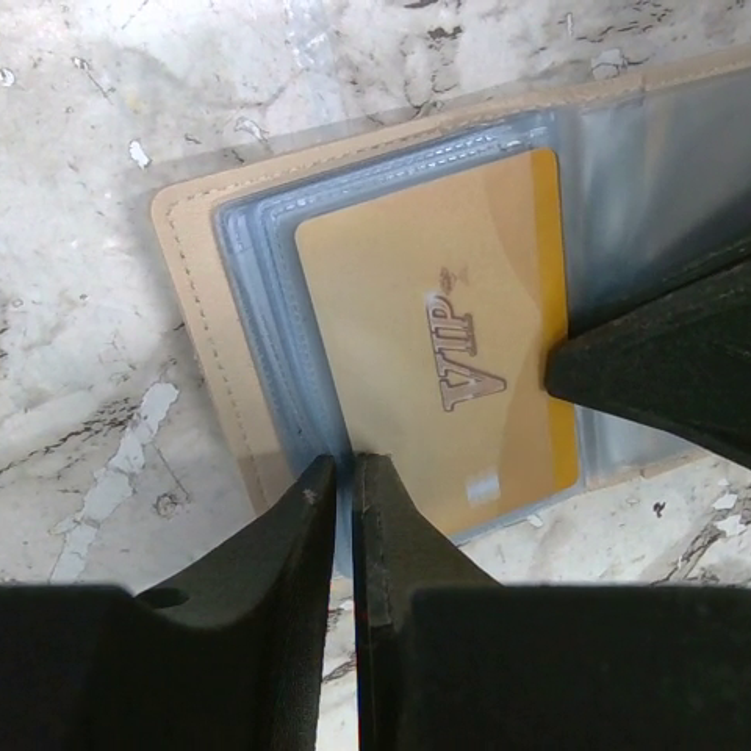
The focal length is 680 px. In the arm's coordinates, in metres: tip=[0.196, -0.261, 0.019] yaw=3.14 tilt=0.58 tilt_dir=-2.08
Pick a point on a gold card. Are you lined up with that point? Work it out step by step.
Gold card: at (431, 262)
Spot straight below the gripper: (333, 445)
Error right in the image: about 0.018 m
Error up in the image: about 0.044 m
Image right, in the arm's axes = (cos(yaw), sin(yaw)) = (cos(3.14), sin(3.14)) = (-1.000, 0.002)
Image up, in the arm's axes = (-sin(yaw), cos(yaw)) = (-0.002, -1.000)
Move = error right * image right + error up * image up = 0.018 * (-1.000, 0.002) + 0.044 * (-0.002, -1.000) = (-0.018, -0.044) m
New position = tip + move = (0.196, -0.261) + (-0.018, -0.044) = (0.178, -0.305) m
Length of the move = sqrt((-0.018)^2 + (-0.044)^2) = 0.048 m
Lined up (within 0.02 m)? 0.048 >= 0.02, so no
